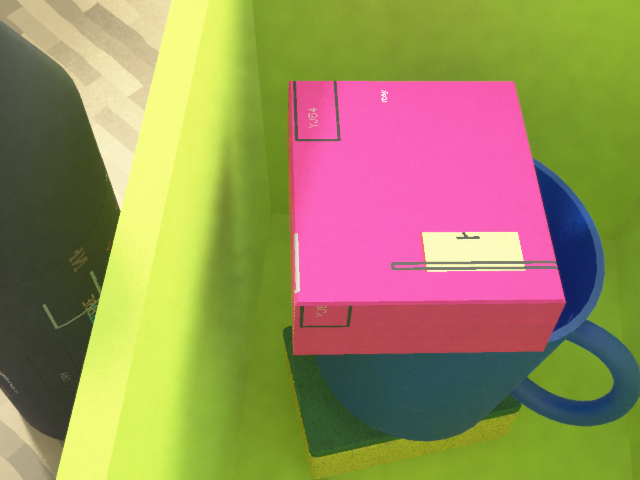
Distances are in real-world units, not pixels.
Prompt: Straight-line distance, the spot at pixel x=307, y=16 to the spot at pixel x=566, y=432? Roughly is fine.
Response: Around 22 cm.

Prompt: Estimate the camera's range to the box at x=416, y=220. Roughly is fine.
Response: I'd estimate 28 cm.

Prompt: depth from camera for the spot at pixel x=435, y=377
Roughly is fine.
Response: I'd say 33 cm.

Prompt: What distance separates the spot at pixel x=288, y=346 from the camera? Roughly is fine.
Response: 42 cm.

Prompt: The spot at pixel x=267, y=407 or the spot at pixel x=307, y=16, which one's closer?
Response: The spot at pixel x=307, y=16 is closest.

Prompt: The spot at pixel x=566, y=432 and the spot at pixel x=137, y=397: which is further from the camera?
Response: That would be the spot at pixel x=566, y=432.

